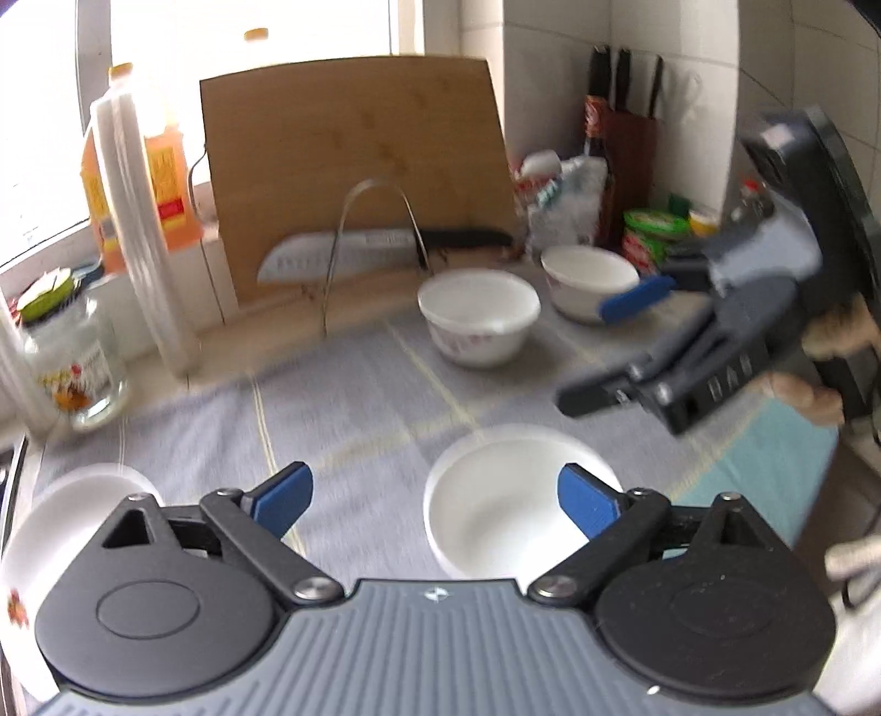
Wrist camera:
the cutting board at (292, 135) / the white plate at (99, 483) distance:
14.3in
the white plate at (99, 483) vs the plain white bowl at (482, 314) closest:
The white plate
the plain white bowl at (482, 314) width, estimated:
3.7in
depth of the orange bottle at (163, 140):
12.6in
